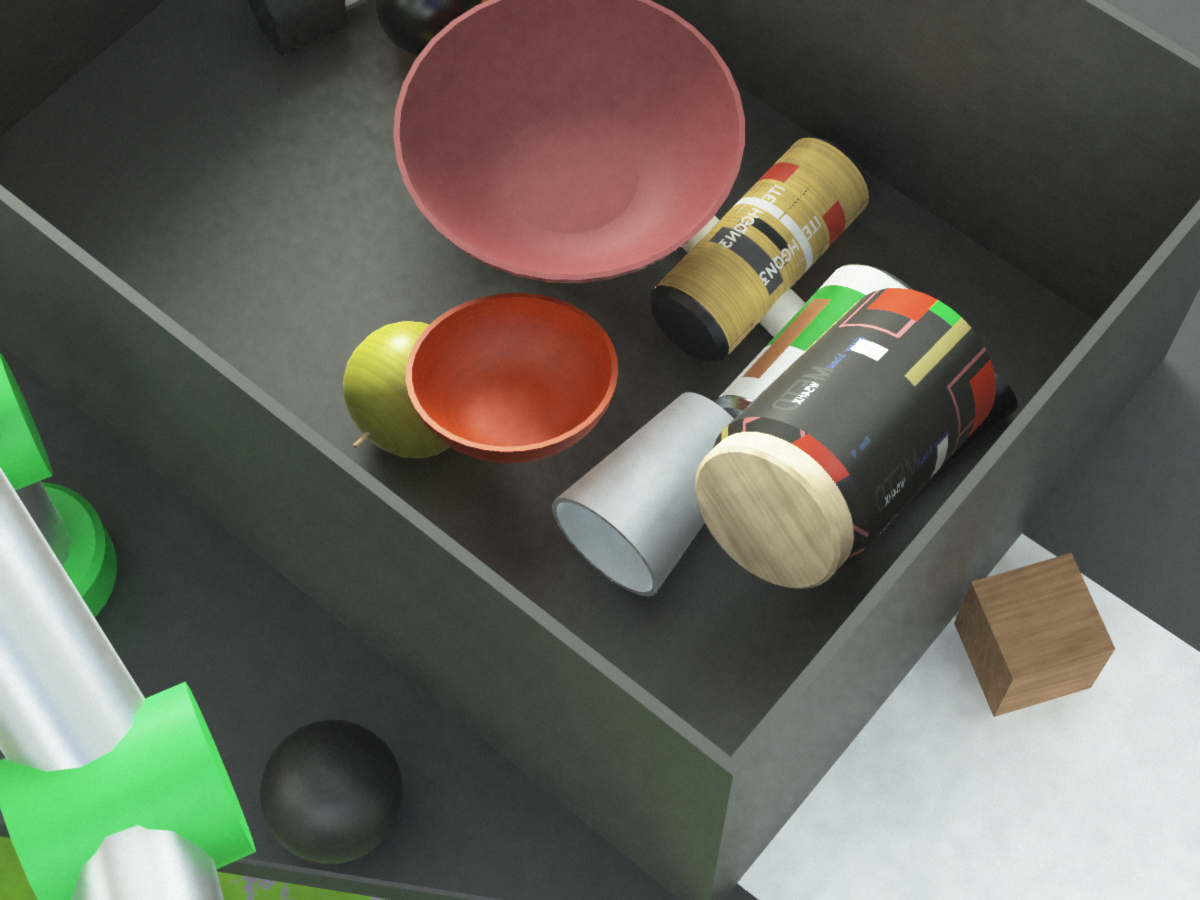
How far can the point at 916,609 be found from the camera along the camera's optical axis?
87.0cm

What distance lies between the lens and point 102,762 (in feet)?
2.008

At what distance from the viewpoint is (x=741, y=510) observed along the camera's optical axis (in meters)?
0.877

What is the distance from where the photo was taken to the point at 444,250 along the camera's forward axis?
3.613 ft

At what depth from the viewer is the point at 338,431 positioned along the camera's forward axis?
1.049m

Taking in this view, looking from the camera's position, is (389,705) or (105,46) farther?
(105,46)

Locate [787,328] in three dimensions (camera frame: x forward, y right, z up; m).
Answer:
(1.009, 0.096, 0.062)

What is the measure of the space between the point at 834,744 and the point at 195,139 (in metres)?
0.514

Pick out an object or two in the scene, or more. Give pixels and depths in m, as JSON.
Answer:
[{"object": "ball", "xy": [331, 791], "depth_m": 0.893}, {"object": "bowl", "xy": [569, 135], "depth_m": 1.028}]

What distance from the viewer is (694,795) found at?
2.592 feet

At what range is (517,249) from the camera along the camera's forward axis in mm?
993

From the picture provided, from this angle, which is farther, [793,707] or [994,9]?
[994,9]

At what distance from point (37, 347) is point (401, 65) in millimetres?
283

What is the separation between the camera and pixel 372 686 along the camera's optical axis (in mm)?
985

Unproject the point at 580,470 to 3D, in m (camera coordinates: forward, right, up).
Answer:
(1.038, -0.010, -0.011)

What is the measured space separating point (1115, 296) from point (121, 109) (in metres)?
0.574

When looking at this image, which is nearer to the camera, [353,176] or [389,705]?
[389,705]

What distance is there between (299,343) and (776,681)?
319 mm
